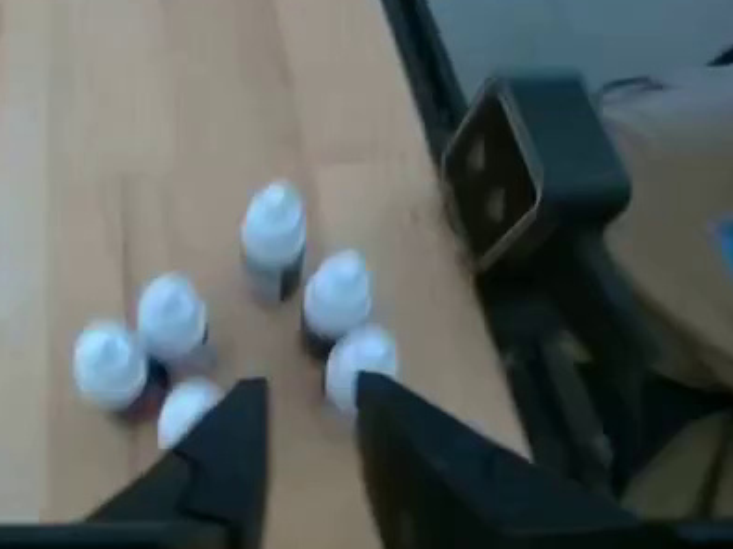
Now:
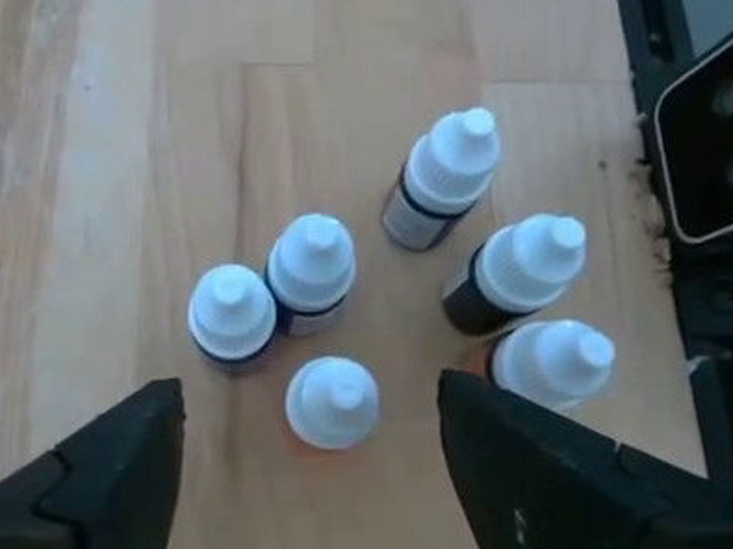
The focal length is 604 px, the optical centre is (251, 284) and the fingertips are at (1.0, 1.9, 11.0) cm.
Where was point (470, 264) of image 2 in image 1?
[301, 305]
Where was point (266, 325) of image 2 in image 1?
[138, 378]
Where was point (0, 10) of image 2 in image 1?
out of view
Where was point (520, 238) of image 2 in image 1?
[319, 279]
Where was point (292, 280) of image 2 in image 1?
[152, 332]
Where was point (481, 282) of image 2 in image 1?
[306, 318]
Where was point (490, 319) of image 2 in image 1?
[324, 347]
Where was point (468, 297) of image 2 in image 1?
[303, 331]
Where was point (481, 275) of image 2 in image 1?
[306, 312]
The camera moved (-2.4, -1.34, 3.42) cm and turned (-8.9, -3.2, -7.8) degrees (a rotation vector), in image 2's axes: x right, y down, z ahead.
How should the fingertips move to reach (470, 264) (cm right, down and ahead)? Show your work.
Same point in image 1: (301, 305)
Lens distortion: small
Without the rotation = (301, 305) rotated by (8.9, 3.2, 7.8) degrees = (339, 220)
Shift in x = 339 - 470 = -131 px
Pixels from centre = 339 - 251 = 88 px
Depth = (focal length * move right - pixels from centre * move ahead) / shift = (604 * (-2.4) - 88 * 3.42) / (-131) = (-1449.6 - 300.96) / (-131) = -1750.56 / (-131) = 13.4 cm
Right of the camera = (x - centre x) * depth / focal length = (470 - 251) * 13.4 / 604 = 4.9 cm
Down from the camera = (y - centre y) * depth / focal length = (264 - 284) * 13.4 / 604 = -0.4 cm
From the fingertips = (right, down, depth) - fingertips = (4.9, -0.4, 13.4) - (1.0, 1.9, 11.0) = (3.9, -2.3, 2.4) cm
Between the fingers? no
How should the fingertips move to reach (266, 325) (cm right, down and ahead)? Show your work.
Same point in image 1: (138, 378)
Lens distortion: small
Without the rotation = (138, 378) rotated by (8.9, 3.2, 7.8) degrees = (168, 270)
Shift in x = 168 - 266 = -98 px
Pixels from centre = 168 - 251 = -83 px
Depth = (focal length * move right - pixels from centre * move ahead) / shift = (604 * (-2.4) - (-83) * 3.42) / (-98) = (-1449.6 - (-283.86)) / (-98) = -1165.74 / (-98) = 11.9 cm
Right of the camera = (x - centre x) * depth / focal length = (266 - 251) * 11.9 / 604 = 0.3 cm
Down from the camera = (y - centre y) * depth / focal length = (325 - 284) * 11.9 / 604 = 0.8 cm
From the fingertips = (right, down, depth) - fingertips = (0.3, 0.8, 11.9) - (1.0, 1.9, 11.0) = (-0.7, -1.1, 0.9) cm
Between the fingers? maybe
